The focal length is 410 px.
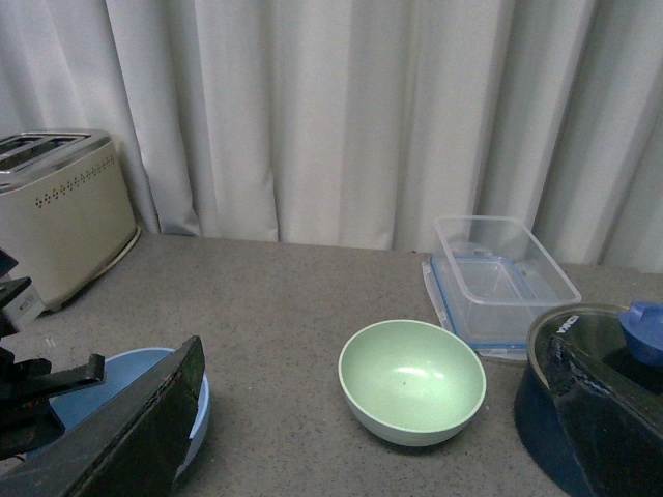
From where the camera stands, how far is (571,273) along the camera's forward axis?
0.630 metres

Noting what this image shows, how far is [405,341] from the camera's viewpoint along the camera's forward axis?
0.441 metres

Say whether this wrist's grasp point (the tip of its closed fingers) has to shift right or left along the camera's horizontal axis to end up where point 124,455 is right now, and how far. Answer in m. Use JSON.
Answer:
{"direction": "left", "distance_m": 0.043}

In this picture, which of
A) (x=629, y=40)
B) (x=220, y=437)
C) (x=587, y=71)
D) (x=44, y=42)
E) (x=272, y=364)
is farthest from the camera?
(x=44, y=42)

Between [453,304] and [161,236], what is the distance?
0.514 m

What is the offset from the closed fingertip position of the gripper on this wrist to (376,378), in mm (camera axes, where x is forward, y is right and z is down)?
(327, 38, 107)

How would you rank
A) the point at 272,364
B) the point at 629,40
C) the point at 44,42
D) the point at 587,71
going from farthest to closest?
the point at 44,42, the point at 587,71, the point at 629,40, the point at 272,364

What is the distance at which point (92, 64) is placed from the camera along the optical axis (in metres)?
0.574

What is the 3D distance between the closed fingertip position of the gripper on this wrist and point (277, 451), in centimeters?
32.0

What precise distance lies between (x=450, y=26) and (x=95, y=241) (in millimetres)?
564

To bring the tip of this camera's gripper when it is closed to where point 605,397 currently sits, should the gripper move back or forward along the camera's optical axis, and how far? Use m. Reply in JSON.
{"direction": "back", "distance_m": 0.020}

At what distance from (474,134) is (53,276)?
0.587 meters

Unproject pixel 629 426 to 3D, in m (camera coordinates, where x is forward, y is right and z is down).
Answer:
(0.075, 0.055, 0.032)

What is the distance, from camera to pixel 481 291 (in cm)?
58.6

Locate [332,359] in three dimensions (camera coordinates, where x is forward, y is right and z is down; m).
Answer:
(0.472, 0.000, 0.121)

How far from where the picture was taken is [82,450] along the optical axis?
6.4 centimetres

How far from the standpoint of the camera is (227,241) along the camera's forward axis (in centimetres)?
71.2

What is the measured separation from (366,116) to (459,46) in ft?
0.476

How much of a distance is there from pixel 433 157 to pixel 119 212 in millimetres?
491

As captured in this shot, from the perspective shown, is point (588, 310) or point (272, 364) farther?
point (272, 364)

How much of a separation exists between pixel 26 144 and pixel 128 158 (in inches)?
5.23

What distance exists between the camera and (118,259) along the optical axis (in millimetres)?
653

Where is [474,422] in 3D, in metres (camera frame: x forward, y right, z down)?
(0.400, 0.139, 0.165)

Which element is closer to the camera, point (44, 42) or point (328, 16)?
point (328, 16)

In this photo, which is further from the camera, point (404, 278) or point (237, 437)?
point (404, 278)

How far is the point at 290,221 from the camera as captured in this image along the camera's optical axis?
0.678 m

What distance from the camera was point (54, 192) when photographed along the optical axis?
1.677 feet
